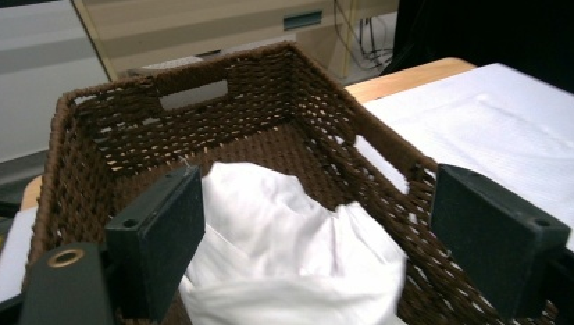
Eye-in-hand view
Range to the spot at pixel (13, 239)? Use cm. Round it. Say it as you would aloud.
Thirty-two centimetres.
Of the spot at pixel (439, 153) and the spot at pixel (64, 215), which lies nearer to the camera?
The spot at pixel (64, 215).
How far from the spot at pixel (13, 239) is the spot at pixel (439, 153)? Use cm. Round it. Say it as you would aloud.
Fifty-one centimetres.
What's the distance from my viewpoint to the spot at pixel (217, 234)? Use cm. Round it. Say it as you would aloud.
Twenty centimetres.
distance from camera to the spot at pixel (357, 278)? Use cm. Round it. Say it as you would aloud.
Nineteen centimetres.
